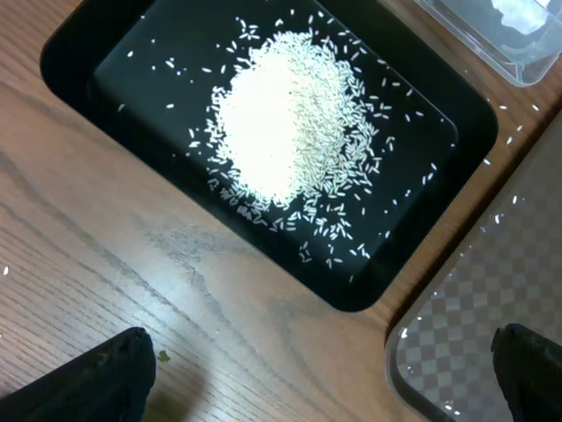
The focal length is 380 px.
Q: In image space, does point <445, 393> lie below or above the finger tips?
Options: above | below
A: below
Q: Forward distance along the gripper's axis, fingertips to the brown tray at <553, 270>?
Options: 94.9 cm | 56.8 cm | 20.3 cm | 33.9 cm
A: 20.3 cm
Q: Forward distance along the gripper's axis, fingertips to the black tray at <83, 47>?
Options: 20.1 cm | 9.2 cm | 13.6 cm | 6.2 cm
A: 20.1 cm
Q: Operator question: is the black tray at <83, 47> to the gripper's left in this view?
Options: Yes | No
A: Yes
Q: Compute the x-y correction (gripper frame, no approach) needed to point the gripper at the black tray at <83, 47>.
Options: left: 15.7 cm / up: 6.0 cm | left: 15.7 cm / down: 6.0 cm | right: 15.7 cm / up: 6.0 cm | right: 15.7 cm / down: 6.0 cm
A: left: 15.7 cm / up: 6.0 cm
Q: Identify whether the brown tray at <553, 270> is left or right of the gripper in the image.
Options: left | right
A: right
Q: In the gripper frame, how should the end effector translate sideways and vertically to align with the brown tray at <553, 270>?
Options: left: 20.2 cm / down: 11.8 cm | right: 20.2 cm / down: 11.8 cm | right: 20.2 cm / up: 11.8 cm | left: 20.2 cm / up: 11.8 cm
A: right: 20.2 cm / down: 11.8 cm
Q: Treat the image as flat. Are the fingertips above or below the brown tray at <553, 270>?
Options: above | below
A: below
